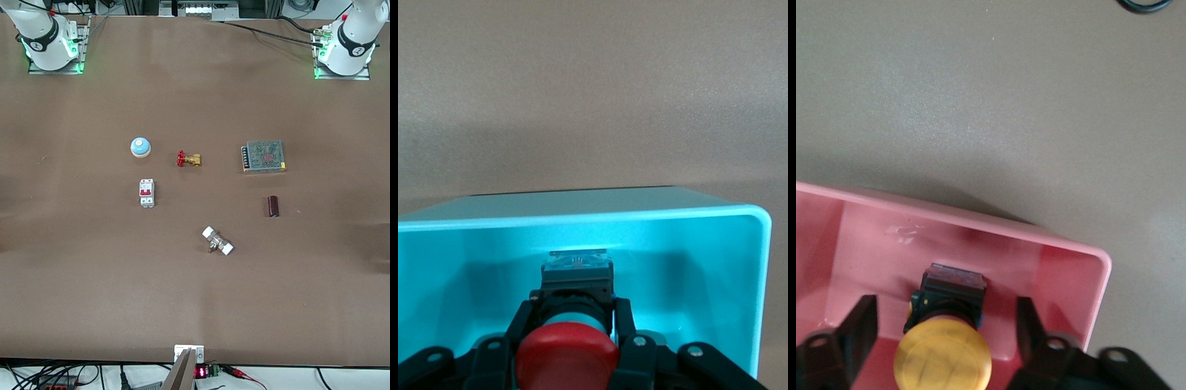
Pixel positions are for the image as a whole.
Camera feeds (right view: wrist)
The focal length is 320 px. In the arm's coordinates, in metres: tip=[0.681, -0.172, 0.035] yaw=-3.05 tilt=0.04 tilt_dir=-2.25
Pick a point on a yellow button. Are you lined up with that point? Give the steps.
Yellow button: pixel (942, 363)
Going straight down, the gripper lands at: (949, 310)
Offset right in the image ≈ -0.001 m
Offset up in the image ≈ 0.000 m
Image right, in the arm's axes = (cos(yaw), sin(yaw)) = (cos(-3.05), sin(-3.05)) = (-0.996, -0.091)
Image up, in the arm's axes = (-sin(yaw), cos(yaw)) = (0.091, -0.996)
Move = offset right · image right + offset up · image up = -0.001 · (-0.996, -0.091) + 0.000 · (0.091, -0.996) = (0.001, 0.000) m
New position = tip + move = (0.681, -0.172) + (0.001, 0.000) = (0.682, -0.172) m
Length of the move = √(0.001² + 0.000²) = 0.001 m
Lined up (within 0.02 m)? 0.001 < 0.02, so yes
